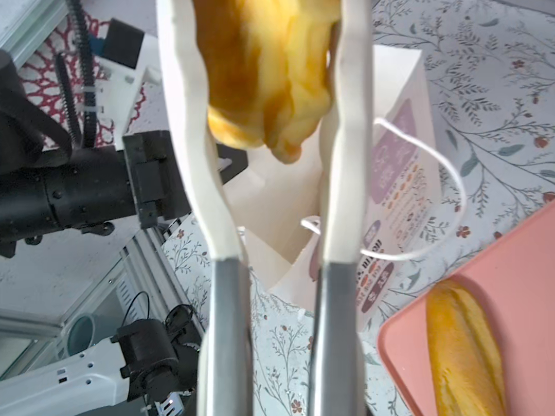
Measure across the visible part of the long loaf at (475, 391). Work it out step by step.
Actual span: about 7.2 cm
Opposite edges: (434, 397), (505, 387)
Span in pixels = sqrt((505 - 434)^2 + (397 - 387)^2) = 72 px
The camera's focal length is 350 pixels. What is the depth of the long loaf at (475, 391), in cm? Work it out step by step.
Depth = focal length * actual span / span in pixels = 350 * 7.2 / 72 = 35.0 cm
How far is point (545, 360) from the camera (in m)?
0.37
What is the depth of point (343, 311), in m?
0.06
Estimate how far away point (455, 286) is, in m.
0.41
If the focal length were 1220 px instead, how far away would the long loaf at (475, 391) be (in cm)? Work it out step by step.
Depth = focal length * actual span / span in pixels = 1220 * 7.2 / 72 = 122.0 cm
